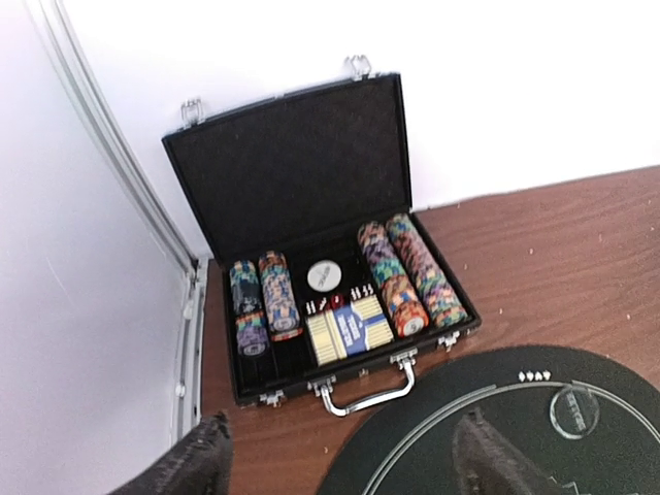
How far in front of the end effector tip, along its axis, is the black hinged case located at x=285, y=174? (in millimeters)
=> 371mm
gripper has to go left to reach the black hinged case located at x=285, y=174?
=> Yes
